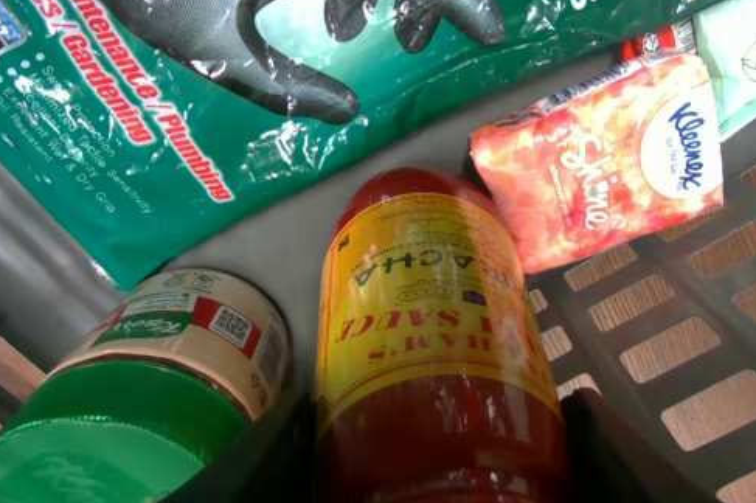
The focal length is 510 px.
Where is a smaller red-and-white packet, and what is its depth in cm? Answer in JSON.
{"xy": [599, 162], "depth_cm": 16.2}
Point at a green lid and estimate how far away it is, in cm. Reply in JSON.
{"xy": [123, 424], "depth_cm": 12.4}
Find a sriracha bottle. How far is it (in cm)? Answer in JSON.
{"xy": [444, 441], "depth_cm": 7.7}
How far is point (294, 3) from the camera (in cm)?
15.1
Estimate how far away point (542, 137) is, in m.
0.159
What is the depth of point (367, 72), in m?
0.161
